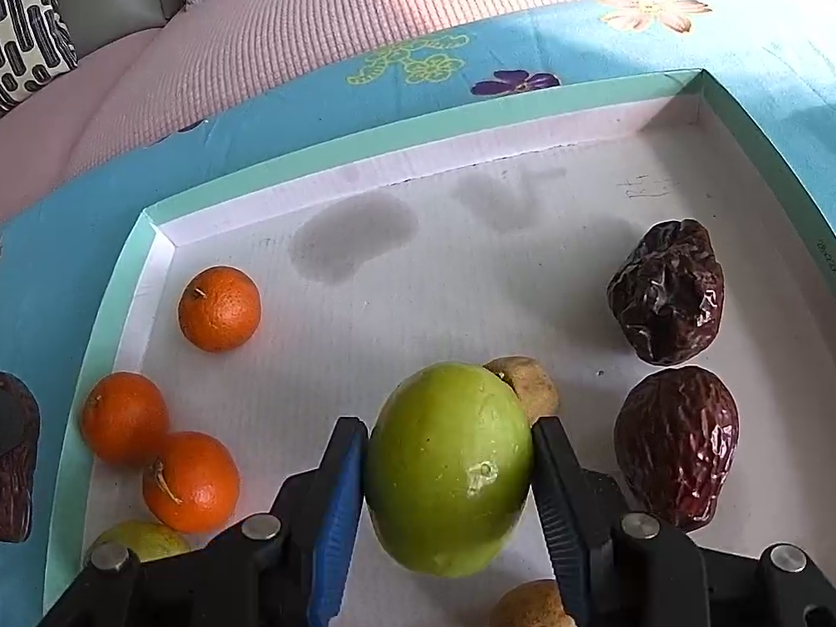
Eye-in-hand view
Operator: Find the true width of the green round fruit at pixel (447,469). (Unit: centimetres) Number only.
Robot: 3.6
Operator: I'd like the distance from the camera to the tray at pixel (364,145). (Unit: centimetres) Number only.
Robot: 22.4
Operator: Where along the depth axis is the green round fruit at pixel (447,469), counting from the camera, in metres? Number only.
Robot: 0.100
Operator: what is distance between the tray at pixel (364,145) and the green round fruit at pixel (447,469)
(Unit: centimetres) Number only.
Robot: 16.7
